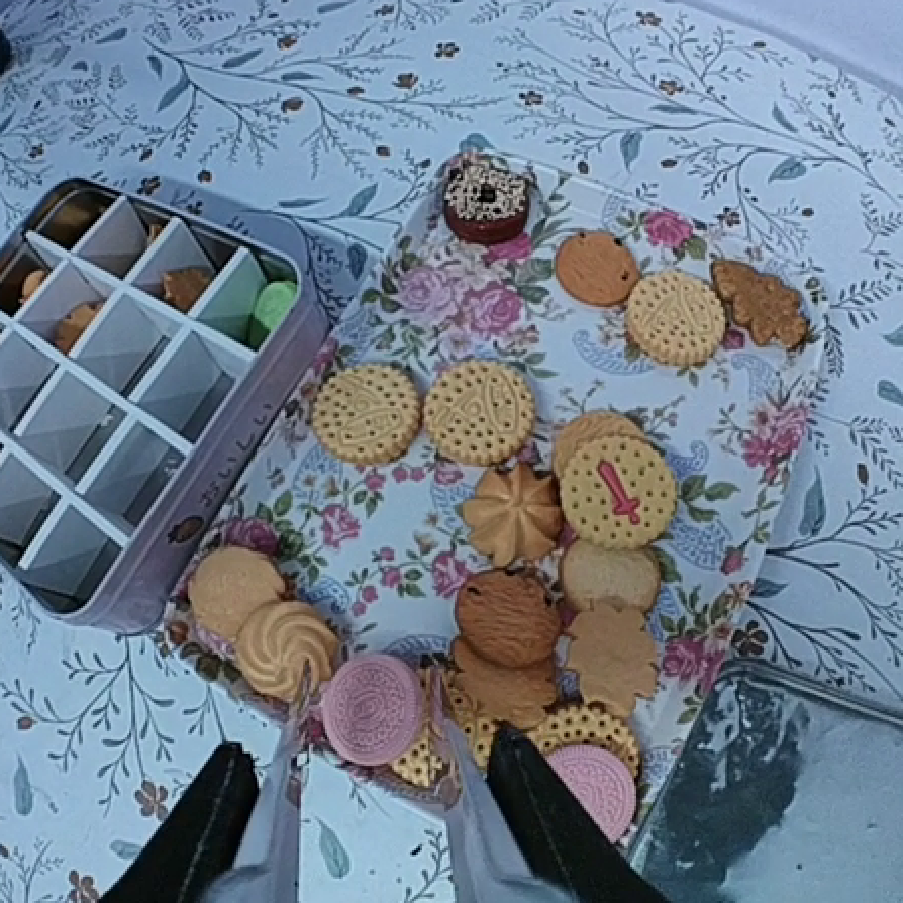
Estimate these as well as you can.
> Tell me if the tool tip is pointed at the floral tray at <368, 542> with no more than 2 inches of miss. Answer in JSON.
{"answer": false}
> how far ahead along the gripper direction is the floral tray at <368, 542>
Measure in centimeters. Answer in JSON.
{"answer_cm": 17.7}
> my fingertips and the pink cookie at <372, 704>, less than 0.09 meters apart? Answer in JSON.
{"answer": false}
